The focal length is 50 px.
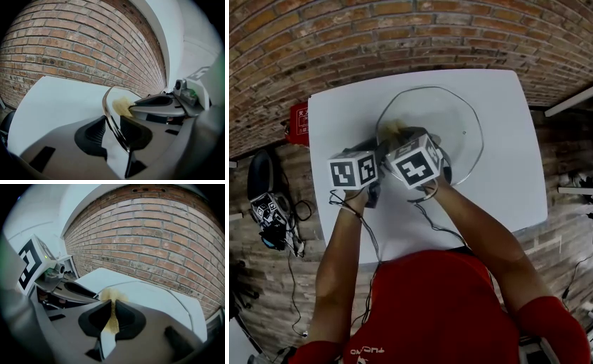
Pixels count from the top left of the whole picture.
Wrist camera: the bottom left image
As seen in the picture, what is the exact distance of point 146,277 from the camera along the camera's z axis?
0.372 m

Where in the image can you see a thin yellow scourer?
[113, 296]

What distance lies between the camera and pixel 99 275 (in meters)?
0.339

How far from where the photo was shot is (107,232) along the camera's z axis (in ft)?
1.287

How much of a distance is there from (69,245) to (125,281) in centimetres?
172.7

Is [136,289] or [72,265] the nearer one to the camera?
[136,289]

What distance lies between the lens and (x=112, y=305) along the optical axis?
107 millimetres

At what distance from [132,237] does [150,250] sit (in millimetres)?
152

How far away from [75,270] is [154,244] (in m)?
1.817

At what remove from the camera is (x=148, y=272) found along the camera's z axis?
345 mm

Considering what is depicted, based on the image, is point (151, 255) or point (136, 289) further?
point (151, 255)

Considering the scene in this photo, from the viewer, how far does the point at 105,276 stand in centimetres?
33.7

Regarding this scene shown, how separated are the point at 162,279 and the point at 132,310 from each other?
40.3 cm

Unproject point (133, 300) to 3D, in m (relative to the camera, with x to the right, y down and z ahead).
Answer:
(0.081, 0.104, 0.191)

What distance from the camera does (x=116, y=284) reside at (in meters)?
0.274

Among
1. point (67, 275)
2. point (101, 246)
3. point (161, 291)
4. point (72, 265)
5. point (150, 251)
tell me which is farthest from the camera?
point (67, 275)

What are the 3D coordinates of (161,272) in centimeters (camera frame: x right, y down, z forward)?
(32.8, -1.0, 28.9)

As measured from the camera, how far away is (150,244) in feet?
0.870
